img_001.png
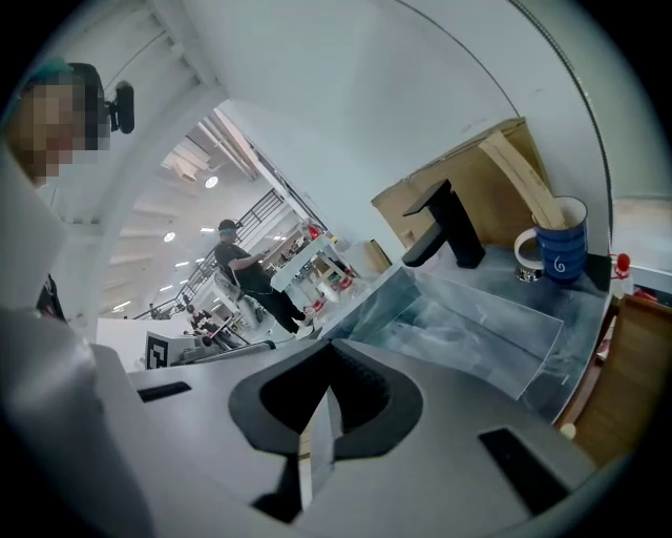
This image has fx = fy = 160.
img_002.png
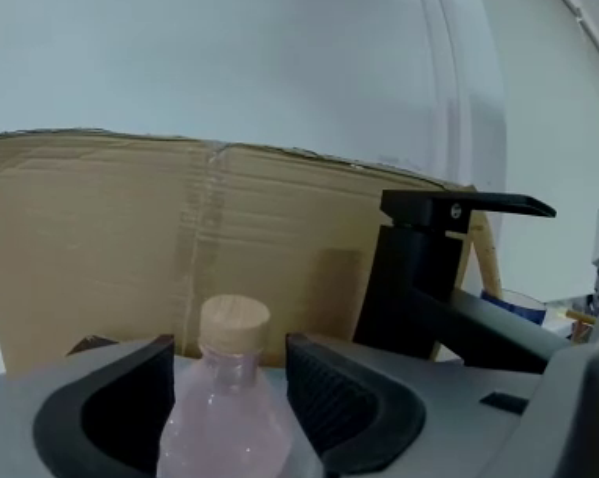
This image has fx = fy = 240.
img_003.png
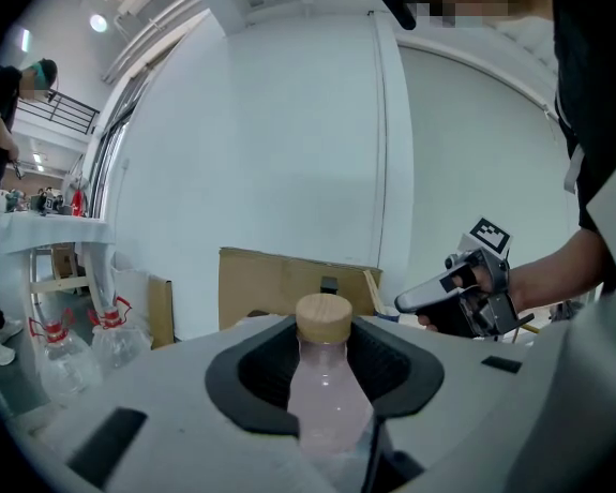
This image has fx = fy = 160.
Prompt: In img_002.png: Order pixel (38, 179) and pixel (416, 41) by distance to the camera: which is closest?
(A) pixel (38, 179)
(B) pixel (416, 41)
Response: A

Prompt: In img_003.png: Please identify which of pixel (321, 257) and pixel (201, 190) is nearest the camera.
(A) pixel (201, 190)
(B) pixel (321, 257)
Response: B

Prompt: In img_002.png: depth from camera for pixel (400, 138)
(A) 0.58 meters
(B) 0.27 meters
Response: B

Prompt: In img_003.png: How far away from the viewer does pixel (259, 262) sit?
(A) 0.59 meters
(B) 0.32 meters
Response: A

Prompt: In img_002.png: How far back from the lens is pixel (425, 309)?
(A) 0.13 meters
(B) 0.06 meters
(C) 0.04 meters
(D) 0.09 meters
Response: A

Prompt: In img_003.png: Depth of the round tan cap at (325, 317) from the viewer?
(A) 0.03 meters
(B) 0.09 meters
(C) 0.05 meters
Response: B

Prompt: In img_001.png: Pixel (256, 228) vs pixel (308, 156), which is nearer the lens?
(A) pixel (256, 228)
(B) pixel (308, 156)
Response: B

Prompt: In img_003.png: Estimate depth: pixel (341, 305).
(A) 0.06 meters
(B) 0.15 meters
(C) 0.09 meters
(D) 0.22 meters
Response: C

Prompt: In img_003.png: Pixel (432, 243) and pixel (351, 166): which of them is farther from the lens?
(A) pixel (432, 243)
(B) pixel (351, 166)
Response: A

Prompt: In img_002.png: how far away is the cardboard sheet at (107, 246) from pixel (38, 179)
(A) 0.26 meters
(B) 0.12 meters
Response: B

